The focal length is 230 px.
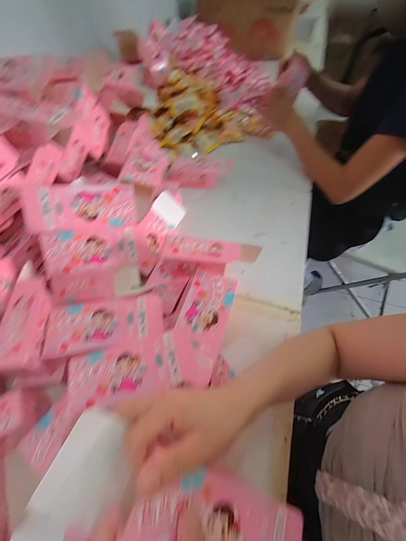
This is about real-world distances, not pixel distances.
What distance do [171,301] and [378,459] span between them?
0.314 metres

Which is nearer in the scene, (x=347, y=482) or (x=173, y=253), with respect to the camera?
(x=347, y=482)

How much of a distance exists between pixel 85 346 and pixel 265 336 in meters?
0.288

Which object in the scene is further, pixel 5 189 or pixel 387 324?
pixel 5 189

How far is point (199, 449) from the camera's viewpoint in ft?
0.595

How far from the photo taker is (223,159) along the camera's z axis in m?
0.637

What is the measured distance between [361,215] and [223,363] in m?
0.664

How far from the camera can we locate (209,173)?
0.611 metres

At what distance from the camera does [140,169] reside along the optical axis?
0.462 meters

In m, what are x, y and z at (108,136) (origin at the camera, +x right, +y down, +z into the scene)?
(-0.243, -0.342, 0.592)

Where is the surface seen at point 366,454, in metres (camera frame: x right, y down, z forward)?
(0.164, 0.185, 0.232)

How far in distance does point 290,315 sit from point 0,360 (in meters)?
0.442

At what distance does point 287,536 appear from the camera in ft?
0.665

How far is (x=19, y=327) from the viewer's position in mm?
307

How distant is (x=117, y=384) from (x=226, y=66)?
3.920 feet

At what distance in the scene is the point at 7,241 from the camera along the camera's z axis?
1.344 feet

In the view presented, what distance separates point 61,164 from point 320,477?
665mm

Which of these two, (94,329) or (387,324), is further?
(94,329)

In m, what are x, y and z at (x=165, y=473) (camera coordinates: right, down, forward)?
(-0.025, 0.137, 0.156)

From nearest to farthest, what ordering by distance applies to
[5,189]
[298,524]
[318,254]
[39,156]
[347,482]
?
[298,524] → [347,482] → [5,189] → [39,156] → [318,254]

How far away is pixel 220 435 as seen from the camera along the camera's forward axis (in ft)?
0.650

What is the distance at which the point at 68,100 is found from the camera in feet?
1.569

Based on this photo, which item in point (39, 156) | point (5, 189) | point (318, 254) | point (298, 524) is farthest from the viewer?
point (318, 254)
